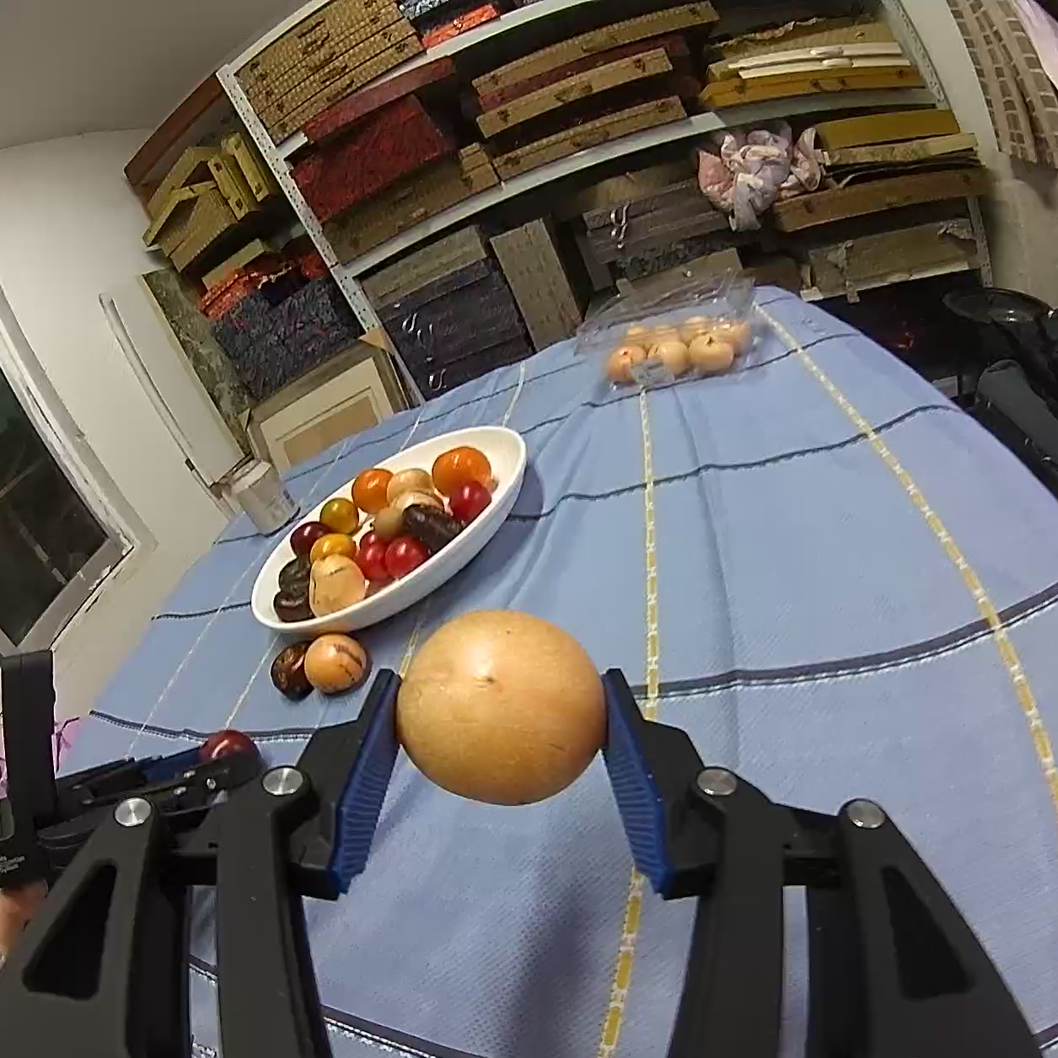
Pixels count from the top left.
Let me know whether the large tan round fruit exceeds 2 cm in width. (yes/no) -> yes
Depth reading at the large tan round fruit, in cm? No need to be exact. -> around 10 cm
